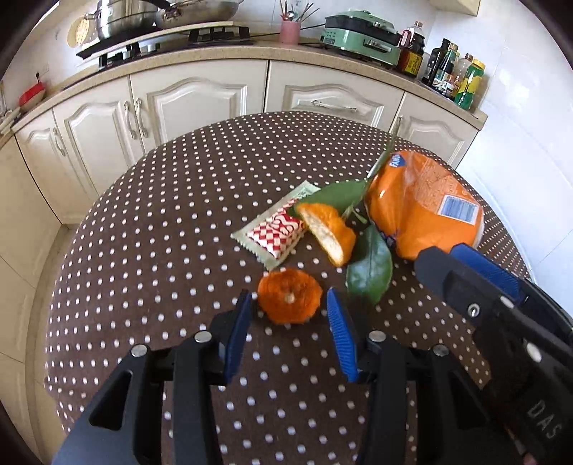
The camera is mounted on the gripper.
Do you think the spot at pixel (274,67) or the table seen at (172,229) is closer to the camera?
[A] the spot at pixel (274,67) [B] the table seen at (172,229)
B
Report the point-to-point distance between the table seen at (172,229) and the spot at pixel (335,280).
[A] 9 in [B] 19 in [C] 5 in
C
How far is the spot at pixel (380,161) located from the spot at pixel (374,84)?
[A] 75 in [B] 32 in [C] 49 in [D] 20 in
D
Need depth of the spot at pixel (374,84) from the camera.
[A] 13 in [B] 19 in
B
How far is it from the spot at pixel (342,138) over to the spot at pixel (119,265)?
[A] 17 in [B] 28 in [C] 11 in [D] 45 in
C
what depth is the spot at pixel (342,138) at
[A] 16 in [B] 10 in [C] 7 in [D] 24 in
B
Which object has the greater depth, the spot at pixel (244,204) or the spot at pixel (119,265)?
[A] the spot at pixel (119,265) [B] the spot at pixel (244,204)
B
